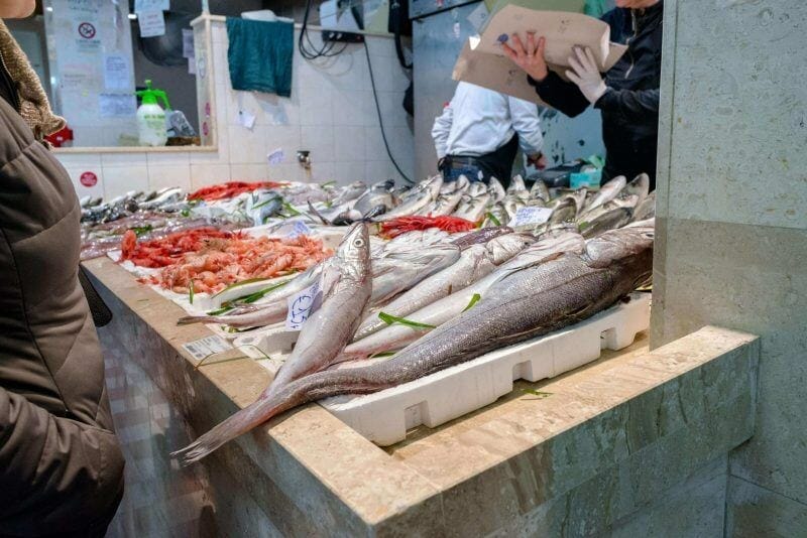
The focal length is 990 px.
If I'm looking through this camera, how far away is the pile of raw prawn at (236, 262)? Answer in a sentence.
The camera depth at the pile of raw prawn at (236, 262) is 8.2 ft.
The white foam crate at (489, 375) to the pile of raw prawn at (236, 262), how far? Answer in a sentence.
Taking depth into account, the white foam crate at (489, 375) and the pile of raw prawn at (236, 262) are 2.9 ft apart.
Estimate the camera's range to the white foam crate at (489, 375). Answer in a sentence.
Along the camera's viewing axis, the white foam crate at (489, 375) is 6.1 ft out.
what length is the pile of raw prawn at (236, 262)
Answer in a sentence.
Judging from the image, the pile of raw prawn at (236, 262) is about 1.5 ft long.
